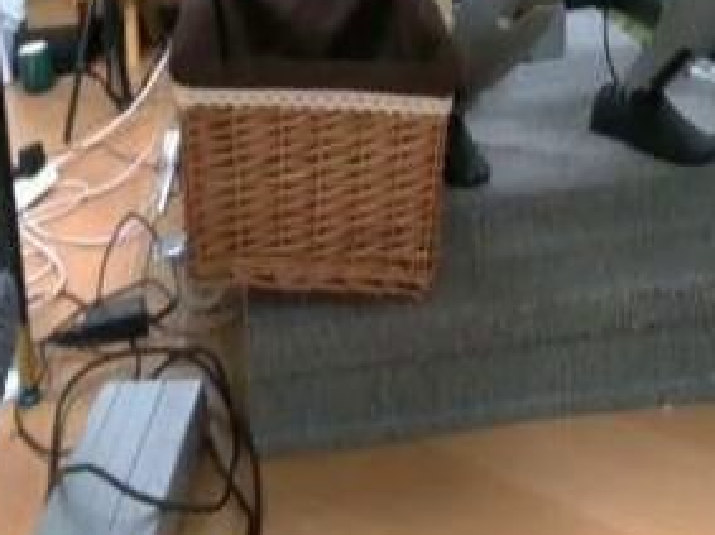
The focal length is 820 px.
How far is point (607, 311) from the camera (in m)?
0.931
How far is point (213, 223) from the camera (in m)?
0.945
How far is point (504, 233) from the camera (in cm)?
107.1
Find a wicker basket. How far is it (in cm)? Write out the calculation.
Position in the image: (309, 185)
Opposite edges: (182, 183), (439, 197)
Apparent size = √((439 - 182)² + (197 - 183)²) = 257 px
Physical size ≈ 29.3 cm
Depth = focal length × physical size / apparent size = 820 × 29.3 / 257 = 93.5 cm
